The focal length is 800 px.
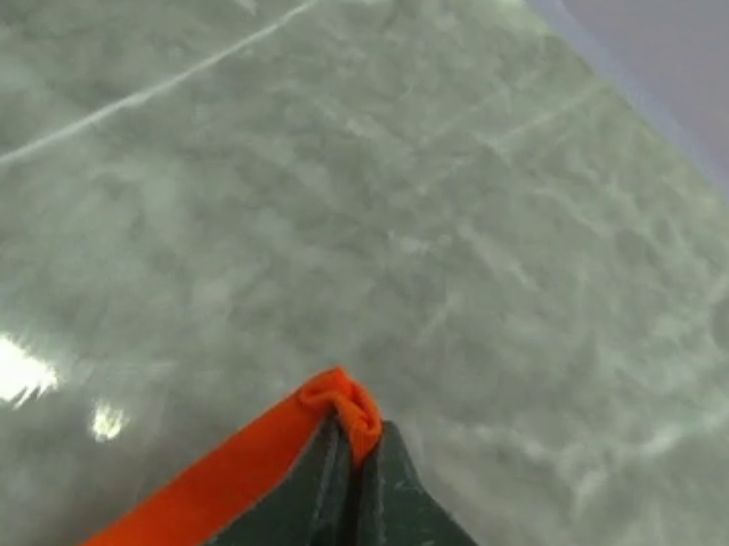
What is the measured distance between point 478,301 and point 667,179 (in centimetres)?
11.6

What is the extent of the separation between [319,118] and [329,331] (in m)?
0.08

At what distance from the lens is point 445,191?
0.31 metres

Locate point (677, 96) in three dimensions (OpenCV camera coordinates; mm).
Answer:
(136, -76, 347)

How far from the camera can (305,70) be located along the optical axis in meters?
0.30

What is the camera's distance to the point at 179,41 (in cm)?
28.4

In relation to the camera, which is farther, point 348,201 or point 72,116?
point 348,201

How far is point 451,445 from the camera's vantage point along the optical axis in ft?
0.97

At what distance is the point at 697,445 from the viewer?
13.34 inches

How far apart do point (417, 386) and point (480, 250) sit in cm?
6.1

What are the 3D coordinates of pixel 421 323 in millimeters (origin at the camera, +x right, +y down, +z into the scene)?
(22, 19, 299)

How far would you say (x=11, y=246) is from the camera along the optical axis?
0.826 feet

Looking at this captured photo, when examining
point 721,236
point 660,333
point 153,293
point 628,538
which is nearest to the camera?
point 153,293

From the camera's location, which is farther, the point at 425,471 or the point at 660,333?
the point at 660,333

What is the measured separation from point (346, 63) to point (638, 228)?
0.14m

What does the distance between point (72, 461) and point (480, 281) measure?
161 mm

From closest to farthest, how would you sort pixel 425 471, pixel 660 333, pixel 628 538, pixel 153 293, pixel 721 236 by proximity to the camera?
pixel 153 293
pixel 425 471
pixel 628 538
pixel 660 333
pixel 721 236

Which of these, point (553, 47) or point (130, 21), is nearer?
point (130, 21)

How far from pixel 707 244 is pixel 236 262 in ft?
0.71

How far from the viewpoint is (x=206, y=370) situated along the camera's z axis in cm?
26.7

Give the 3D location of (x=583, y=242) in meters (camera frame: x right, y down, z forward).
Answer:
(0.092, -0.013, 0.334)

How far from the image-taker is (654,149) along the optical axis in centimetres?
35.7

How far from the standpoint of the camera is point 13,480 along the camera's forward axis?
0.24 metres
